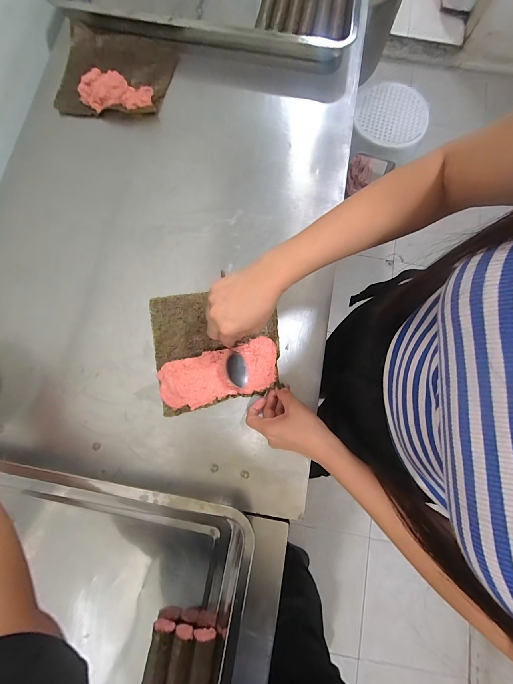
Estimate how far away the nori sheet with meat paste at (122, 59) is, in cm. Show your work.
Edge pixels: (65, 65), (169, 86)
Real size ≈ 20.2 cm
Size in pixels = √((169 − 65)² + (86 − 65)²) = 106 px
Focal length ≈ 290 px
Distance = focal length × real size ÷ size in pixels = 290 × 20.2 ÷ 106 = 55.3 cm
